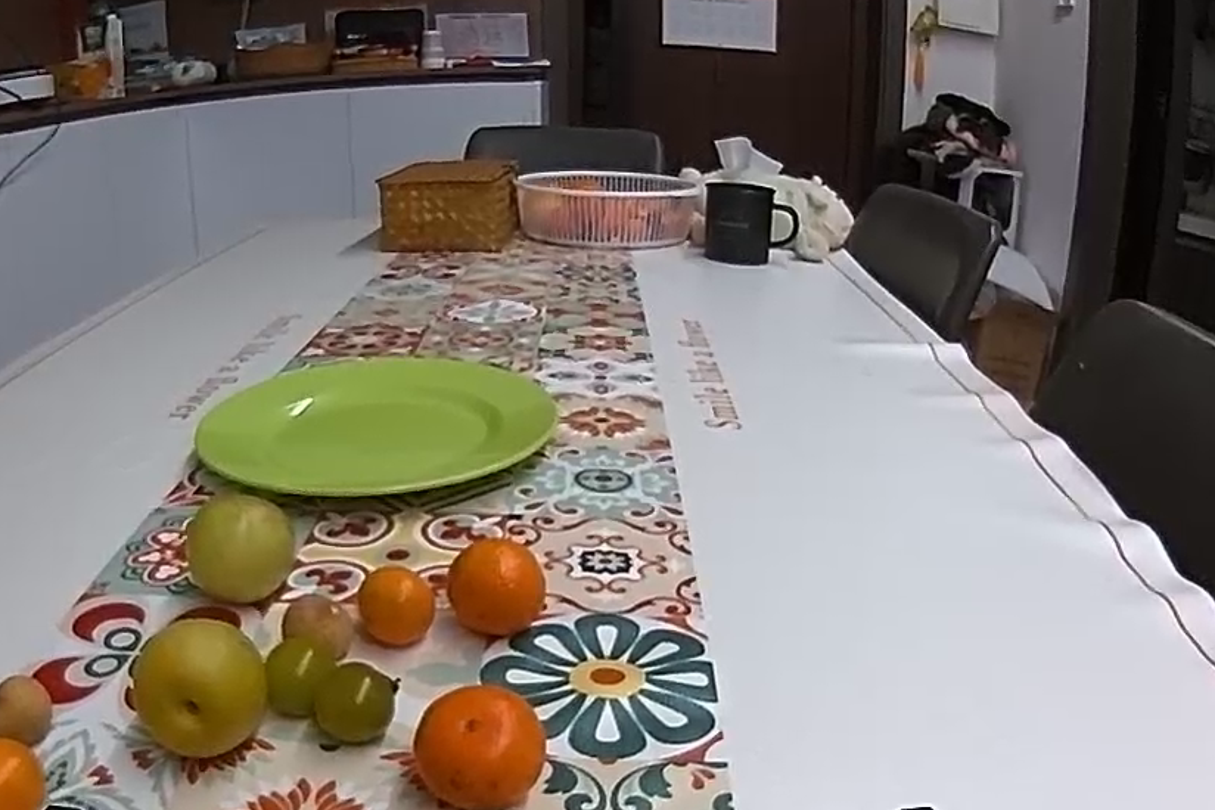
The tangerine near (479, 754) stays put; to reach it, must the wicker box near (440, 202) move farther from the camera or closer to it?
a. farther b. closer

b.

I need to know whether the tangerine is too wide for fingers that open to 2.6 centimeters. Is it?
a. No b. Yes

b.

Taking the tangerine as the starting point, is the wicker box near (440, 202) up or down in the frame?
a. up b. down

a.

